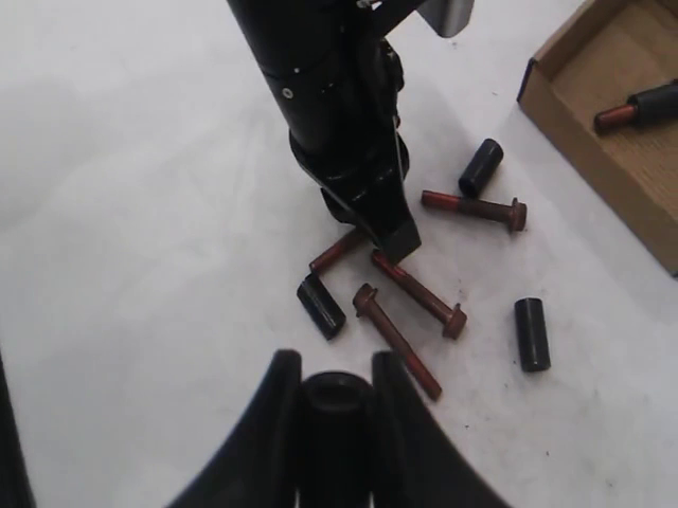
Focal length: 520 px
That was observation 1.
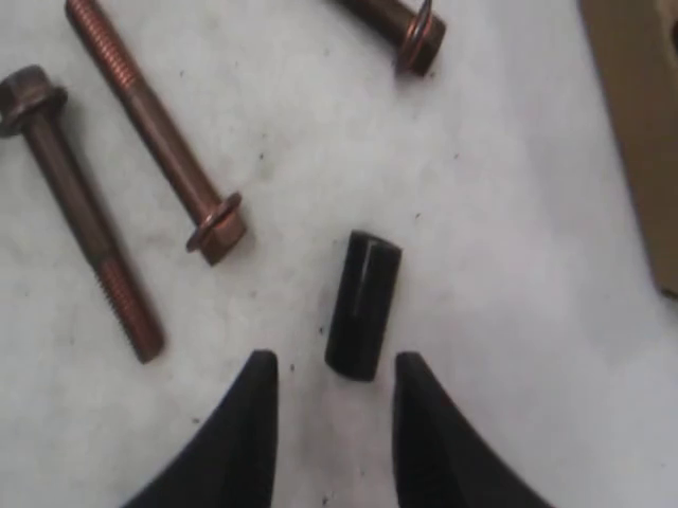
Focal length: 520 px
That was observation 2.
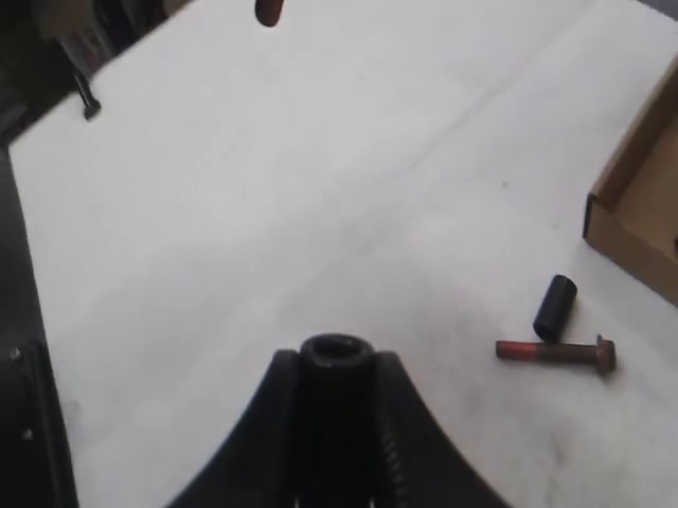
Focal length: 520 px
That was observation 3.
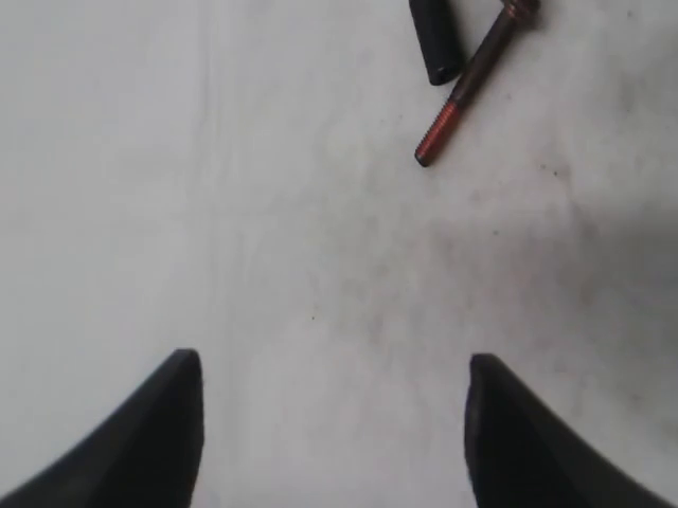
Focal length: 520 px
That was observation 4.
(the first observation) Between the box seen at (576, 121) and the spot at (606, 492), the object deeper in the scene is the box seen at (576, 121).
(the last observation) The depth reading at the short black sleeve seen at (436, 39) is 199 mm.
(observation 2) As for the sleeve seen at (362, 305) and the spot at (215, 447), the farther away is the sleeve seen at (362, 305).
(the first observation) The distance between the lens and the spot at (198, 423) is 306 mm.
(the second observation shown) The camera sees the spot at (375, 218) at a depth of 166 mm.
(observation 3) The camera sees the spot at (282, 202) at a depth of 429 mm.
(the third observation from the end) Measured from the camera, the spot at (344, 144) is 162 mm away.
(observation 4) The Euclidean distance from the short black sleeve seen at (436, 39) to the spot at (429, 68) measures 11 mm.
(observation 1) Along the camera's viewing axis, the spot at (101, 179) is 370 mm out.
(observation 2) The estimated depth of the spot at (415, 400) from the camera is 99 mm.
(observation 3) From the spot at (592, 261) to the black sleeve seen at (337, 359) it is 273 mm.
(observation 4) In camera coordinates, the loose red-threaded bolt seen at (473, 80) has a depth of 198 mm.
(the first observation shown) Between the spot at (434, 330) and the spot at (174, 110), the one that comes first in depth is the spot at (434, 330).
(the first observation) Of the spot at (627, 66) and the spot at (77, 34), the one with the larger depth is the spot at (77, 34).
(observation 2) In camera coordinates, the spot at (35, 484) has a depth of 160 mm.
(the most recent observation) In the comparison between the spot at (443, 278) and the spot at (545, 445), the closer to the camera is the spot at (545, 445).
